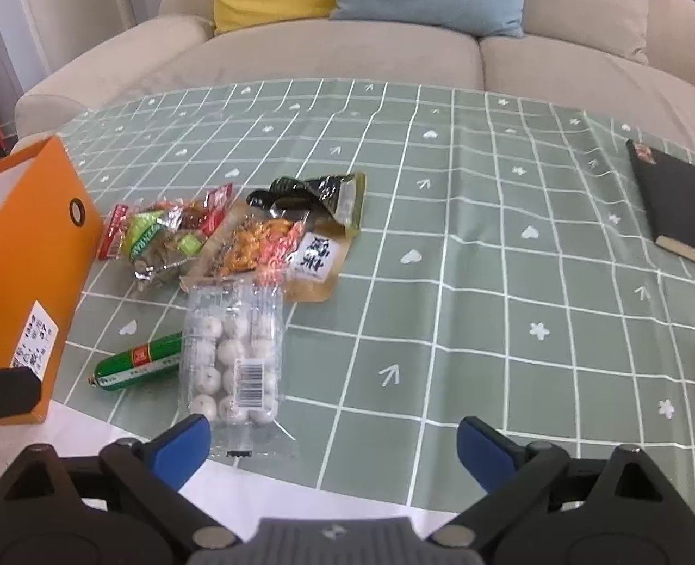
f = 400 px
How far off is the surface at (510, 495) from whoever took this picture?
It's about 7 cm away.
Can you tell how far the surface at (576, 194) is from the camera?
It's about 35 cm away.
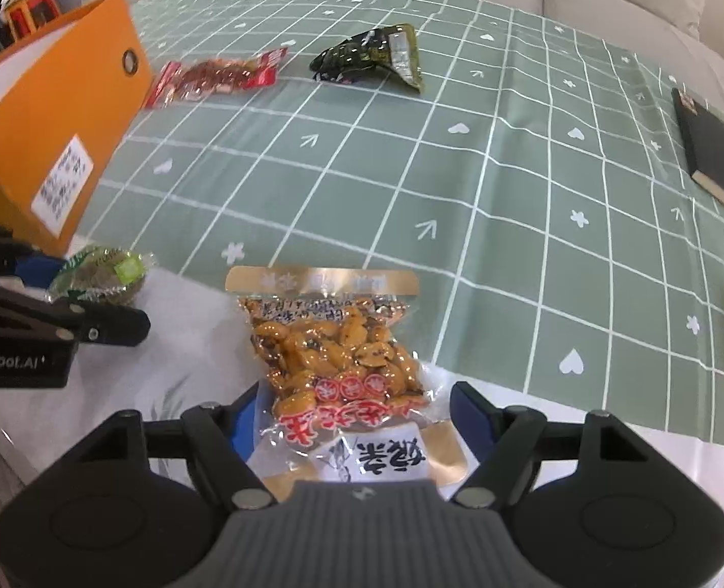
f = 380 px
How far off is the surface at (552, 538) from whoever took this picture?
It's about 4 cm away.
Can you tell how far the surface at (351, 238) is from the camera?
It's about 21 cm away.
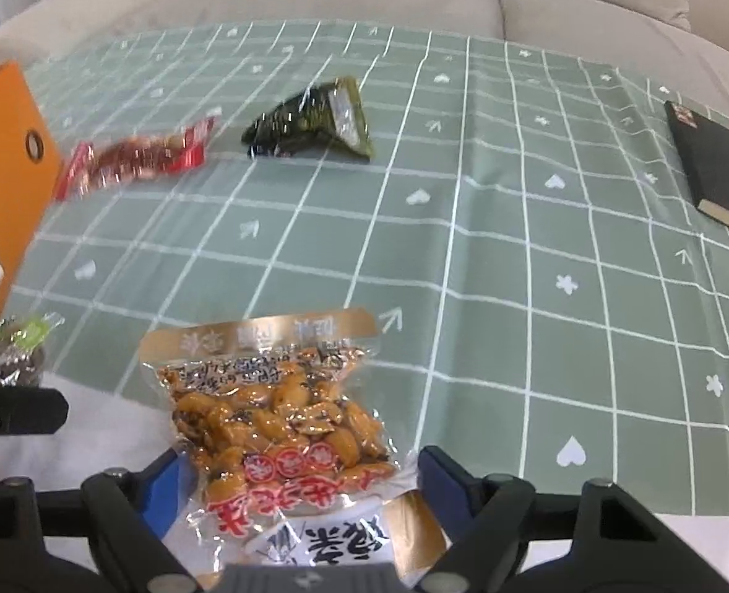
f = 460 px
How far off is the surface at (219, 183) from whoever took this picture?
It's about 31 cm away.
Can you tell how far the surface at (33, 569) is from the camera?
It's about 4 cm away.
